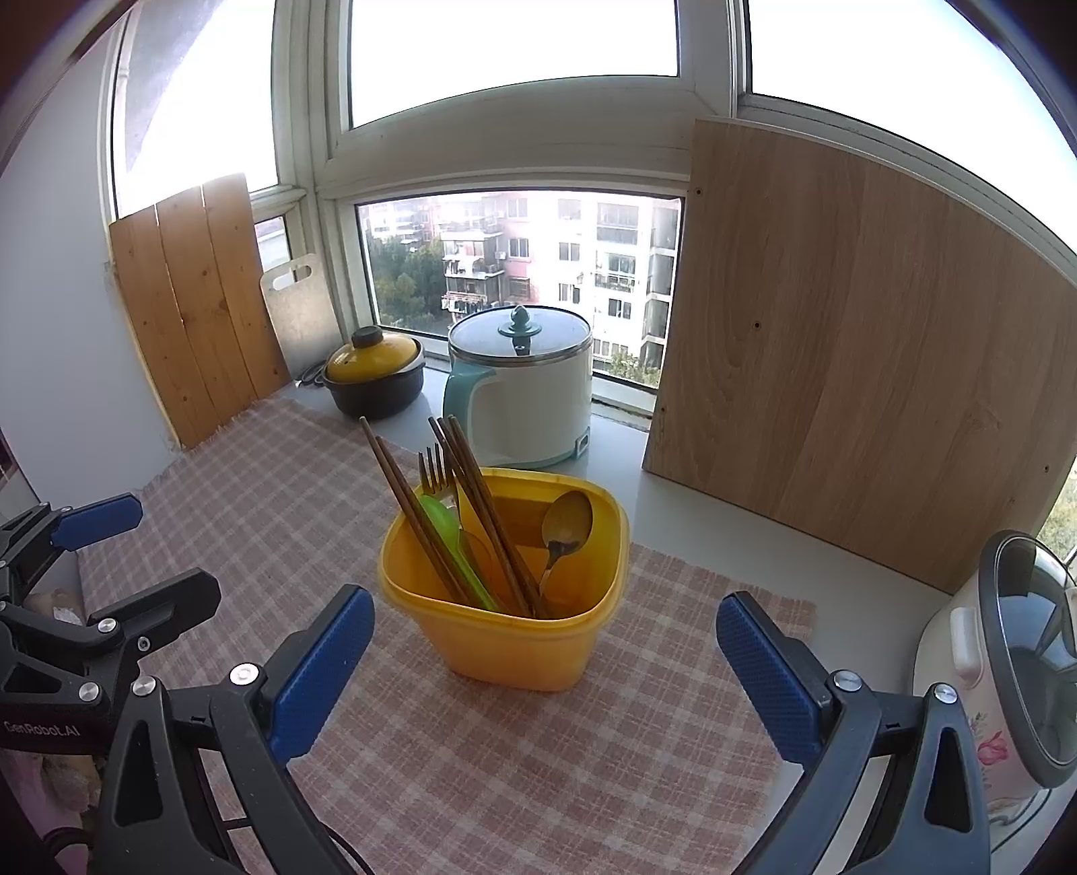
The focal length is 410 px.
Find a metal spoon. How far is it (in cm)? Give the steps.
Pixel: (566, 529)
Endpoints: (543, 541), (585, 543)
Apparent size = √((585 - 543)² + (543 - 541)²) = 42 px
Real size ≈ 3.0 cm
Distance = focal length × real size / apparent size = 410 × 3.0 / 42 = 29.3 cm
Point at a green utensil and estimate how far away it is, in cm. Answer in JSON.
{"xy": [450, 546], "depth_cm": 27.2}
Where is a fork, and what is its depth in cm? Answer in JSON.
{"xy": [437, 475], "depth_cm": 28.5}
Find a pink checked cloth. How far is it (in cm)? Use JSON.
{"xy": [539, 754], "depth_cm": 25.7}
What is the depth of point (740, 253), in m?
0.33
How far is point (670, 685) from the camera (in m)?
0.30
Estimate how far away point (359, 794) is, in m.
0.22
